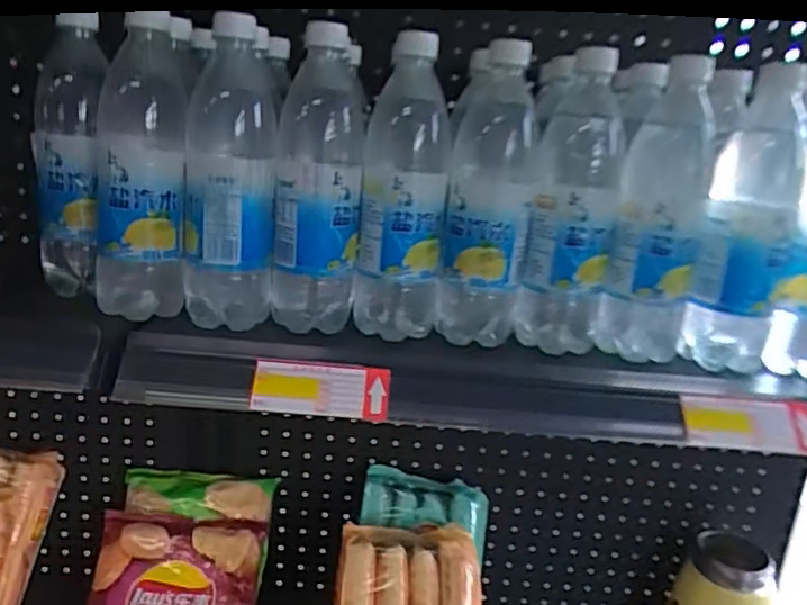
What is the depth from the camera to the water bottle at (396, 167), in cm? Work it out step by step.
Edge pixels: (419, 29), (391, 342)
True size across the view: about 25.0 cm
Size in the image = sqrt((419 - 391)^2 + (342 - 29)^2) = 314 px
Focal length: about 670 px
Depth = focal length * true size / size in the image = 670 * 25.0 / 314 = 53.3 cm
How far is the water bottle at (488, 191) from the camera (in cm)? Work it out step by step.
Edge pixels: (507, 36), (474, 342)
True size across the view: about 24.2 cm
Size in the image = sqrt((507 - 474)^2 + (342 - 36)^2) = 308 px
Depth = focal length * true size / size in the image = 670 * 24.2 / 308 = 52.6 cm
